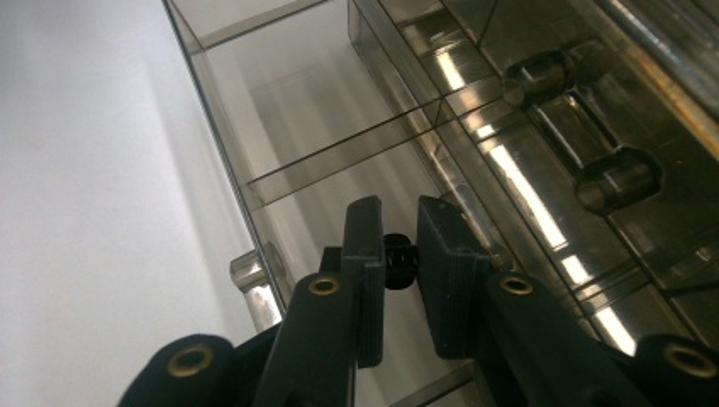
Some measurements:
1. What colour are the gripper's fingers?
The gripper's fingers are black.
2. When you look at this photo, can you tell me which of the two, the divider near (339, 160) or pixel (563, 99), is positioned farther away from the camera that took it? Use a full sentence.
Between the divider near (339, 160) and pixel (563, 99), the more distant from the lens is the divider near (339, 160).
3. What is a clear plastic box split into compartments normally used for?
Storing and sorting small items
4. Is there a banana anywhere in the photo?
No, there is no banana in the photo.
